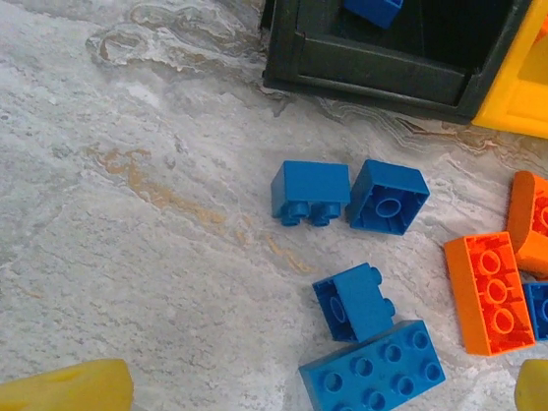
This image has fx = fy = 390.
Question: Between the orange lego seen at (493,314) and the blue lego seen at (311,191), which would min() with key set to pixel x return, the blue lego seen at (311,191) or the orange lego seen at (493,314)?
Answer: the blue lego

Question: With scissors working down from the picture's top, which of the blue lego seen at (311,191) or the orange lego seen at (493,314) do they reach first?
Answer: the blue lego

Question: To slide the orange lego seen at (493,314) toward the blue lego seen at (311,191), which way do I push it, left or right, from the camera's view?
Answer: left

